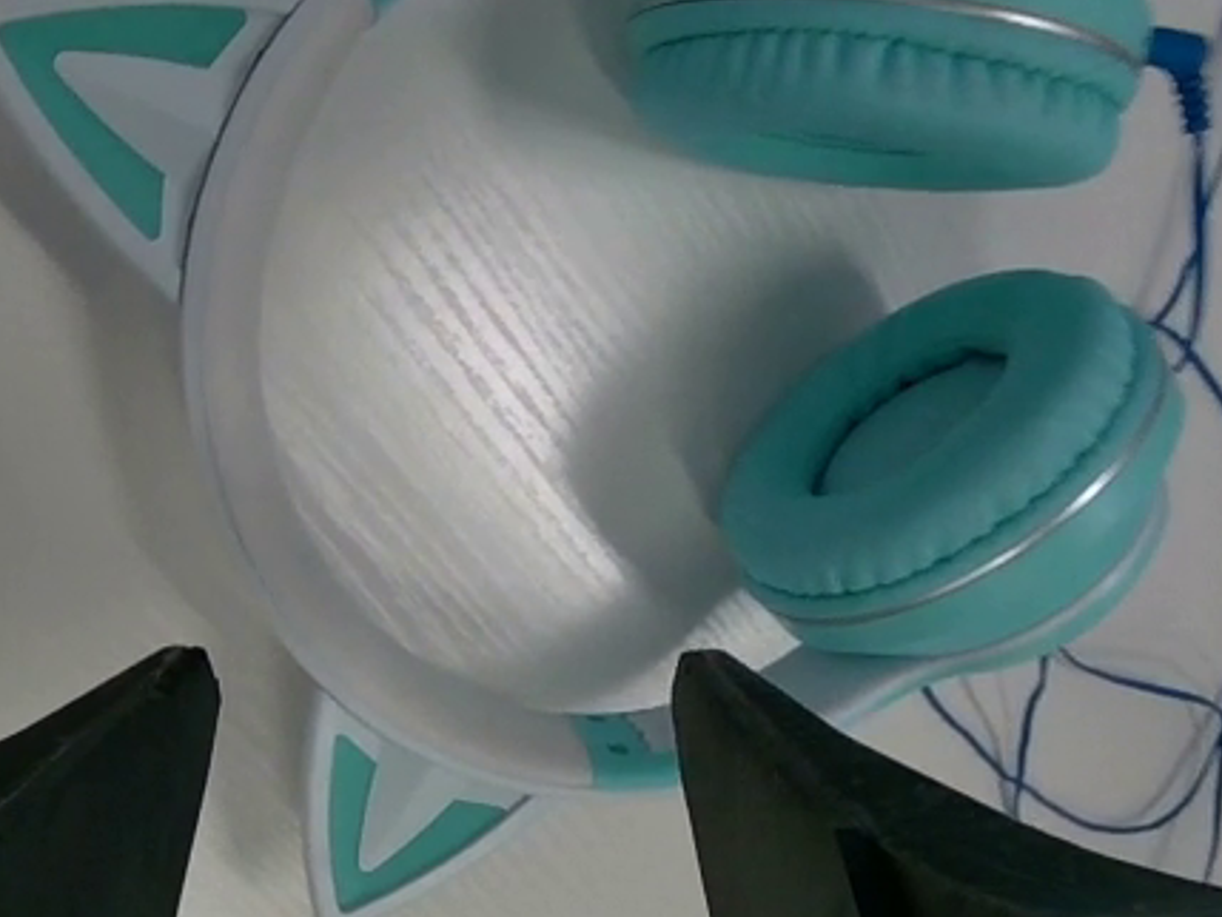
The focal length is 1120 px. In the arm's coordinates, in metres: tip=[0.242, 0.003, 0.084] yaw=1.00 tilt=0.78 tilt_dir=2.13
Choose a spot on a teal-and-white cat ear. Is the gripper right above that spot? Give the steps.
Teal-and-white cat ear: at (121, 75)
Where the gripper would land: (324, 578)
Gap right in the image ≈ -0.031 m
Gap up in the image ≈ 0.081 m
Image right, in the arm's axes = (cos(yaw), sin(yaw)) = (cos(1.00), sin(1.00)) = (0.540, 0.841)
Image up, in the arm's axes = (-sin(yaw), cos(yaw)) = (-0.841, 0.540)
Move = gap right × image right + gap up × image up = -0.031 × (0.540, 0.841) + 0.081 × (-0.841, 0.540) = (-0.085, 0.018) m
New position = tip + move = (0.242, 0.003) + (-0.085, 0.018) = (0.157, 0.021) m
Length of the move = √((-0.085)² + 0.018²) = 0.087 m
Lined up (within 0.02 m)? 0.087 ≥ 0.02, so no
